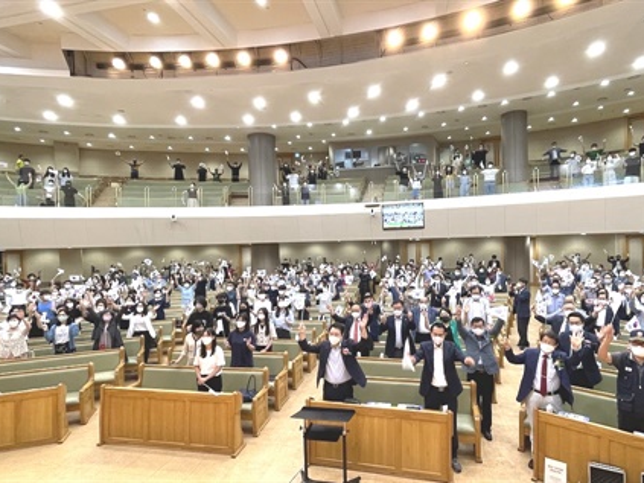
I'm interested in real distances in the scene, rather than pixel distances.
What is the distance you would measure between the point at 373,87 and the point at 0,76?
1241 cm

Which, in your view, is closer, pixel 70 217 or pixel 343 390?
pixel 343 390

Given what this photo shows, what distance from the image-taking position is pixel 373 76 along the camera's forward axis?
14729 mm

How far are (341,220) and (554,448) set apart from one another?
16113 mm

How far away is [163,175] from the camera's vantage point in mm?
29198

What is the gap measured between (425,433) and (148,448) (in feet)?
12.7

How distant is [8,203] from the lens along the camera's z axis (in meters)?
18.6

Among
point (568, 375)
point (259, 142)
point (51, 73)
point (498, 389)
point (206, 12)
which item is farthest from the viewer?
point (259, 142)

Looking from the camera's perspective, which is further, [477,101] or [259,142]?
[259,142]

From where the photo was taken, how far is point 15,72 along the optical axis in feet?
47.5

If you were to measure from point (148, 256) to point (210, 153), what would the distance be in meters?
8.32

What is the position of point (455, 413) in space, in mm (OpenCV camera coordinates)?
(1748, 2231, 5409)

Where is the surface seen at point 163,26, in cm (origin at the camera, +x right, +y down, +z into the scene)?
(-479, -656, 1346)

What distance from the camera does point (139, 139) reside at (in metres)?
24.4

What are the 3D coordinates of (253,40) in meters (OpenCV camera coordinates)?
(-2.14, -6.42, 13.84)

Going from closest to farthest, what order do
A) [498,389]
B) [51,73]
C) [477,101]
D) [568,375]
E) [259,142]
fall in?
[568,375], [498,389], [51,73], [477,101], [259,142]

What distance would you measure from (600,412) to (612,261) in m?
14.8

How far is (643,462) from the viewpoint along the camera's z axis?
3898 millimetres

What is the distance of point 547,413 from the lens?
4636 mm

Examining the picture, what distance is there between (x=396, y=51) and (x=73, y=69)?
10553mm

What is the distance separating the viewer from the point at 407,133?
77.7 ft

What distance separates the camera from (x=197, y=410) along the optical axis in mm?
5992

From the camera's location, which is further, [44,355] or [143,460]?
[44,355]
